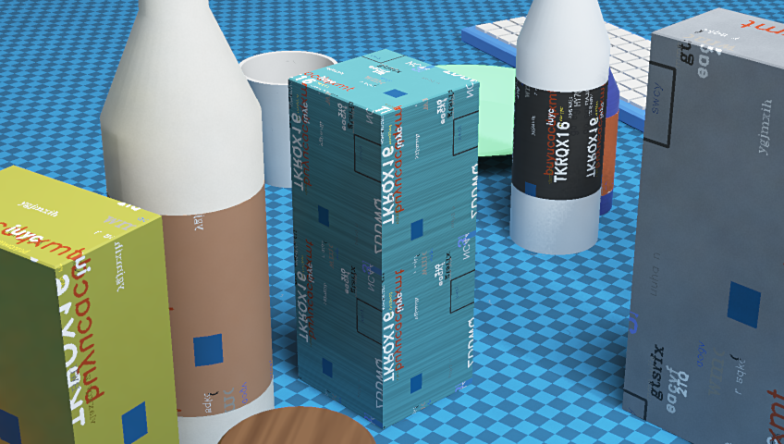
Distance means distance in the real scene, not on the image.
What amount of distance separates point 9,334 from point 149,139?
108 millimetres

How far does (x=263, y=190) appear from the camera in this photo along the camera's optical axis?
0.702 metres

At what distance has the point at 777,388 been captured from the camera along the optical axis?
0.713 meters

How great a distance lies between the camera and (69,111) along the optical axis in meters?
1.205

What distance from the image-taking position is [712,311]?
2.390 feet

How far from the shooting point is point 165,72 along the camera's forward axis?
0.654 m

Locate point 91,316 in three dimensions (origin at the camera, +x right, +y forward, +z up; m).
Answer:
(-0.125, 0.602, -0.039)

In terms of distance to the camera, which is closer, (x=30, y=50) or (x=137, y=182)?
(x=137, y=182)

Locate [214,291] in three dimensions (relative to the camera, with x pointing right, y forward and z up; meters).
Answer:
(-0.084, 0.691, -0.033)

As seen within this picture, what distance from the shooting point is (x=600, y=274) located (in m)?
0.940

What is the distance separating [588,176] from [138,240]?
16.12 inches

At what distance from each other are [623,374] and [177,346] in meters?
0.270

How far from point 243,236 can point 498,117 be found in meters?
0.521

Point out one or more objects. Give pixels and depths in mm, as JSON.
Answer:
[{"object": "box", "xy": [385, 231], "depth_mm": 728}]

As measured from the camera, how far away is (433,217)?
751 mm

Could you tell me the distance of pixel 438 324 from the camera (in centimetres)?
78.2

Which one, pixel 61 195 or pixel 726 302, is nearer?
pixel 61 195

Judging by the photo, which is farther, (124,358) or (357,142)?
(357,142)
